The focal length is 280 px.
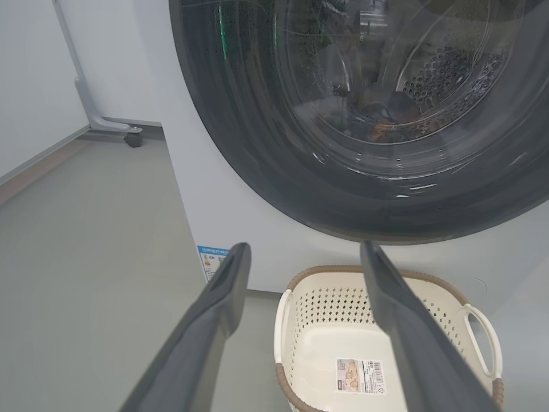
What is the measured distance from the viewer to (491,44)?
0.822 ft

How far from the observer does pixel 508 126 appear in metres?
0.288

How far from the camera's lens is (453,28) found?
0.248 metres

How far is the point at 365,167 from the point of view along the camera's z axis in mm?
349

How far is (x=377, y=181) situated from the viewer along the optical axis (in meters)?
0.348

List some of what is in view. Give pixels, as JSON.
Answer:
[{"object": "basket", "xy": [323, 269]}, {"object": "wheeled stand", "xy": [132, 138]}, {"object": "washing machine door", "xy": [255, 143]}]

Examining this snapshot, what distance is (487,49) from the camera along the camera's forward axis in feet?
0.832

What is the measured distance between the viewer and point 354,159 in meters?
0.348

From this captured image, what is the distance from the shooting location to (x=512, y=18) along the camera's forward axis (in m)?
0.232
